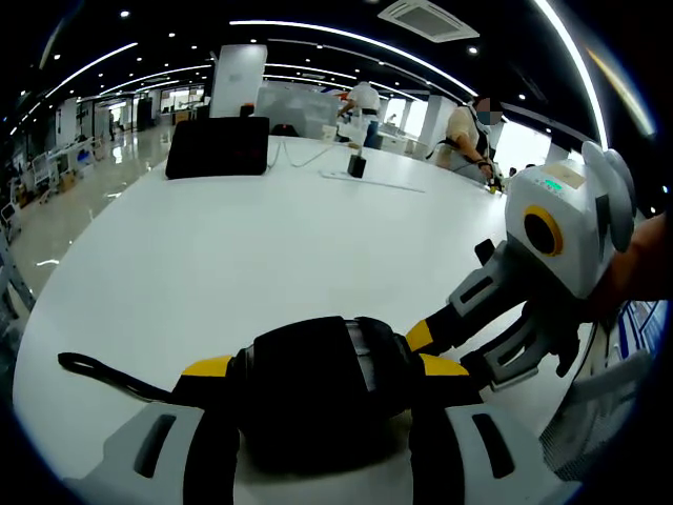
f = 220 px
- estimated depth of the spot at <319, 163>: 611mm
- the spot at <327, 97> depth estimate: 1022mm
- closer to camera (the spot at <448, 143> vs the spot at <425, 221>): the spot at <425, 221>
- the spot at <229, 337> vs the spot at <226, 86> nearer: the spot at <229, 337>
